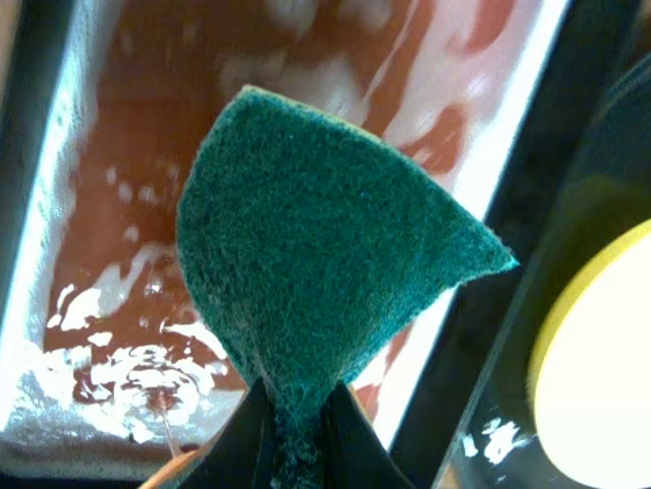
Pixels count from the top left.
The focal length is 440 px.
Range to pixel (621,427)? Reply in plain English.
The camera is 28.1 cm from pixel (621,427).
Guess how far pixel (644,201) is from the lens. Reply in plain English.
Depth: 25.4 cm.
For the log: distance between pixel (162,453) and pixel (147,182)? Reply in plain English.
They're about 11.2 cm apart.
Who's farther from the camera here, pixel (147,182) or pixel (624,35)? Reply in plain English.
That would be pixel (624,35).
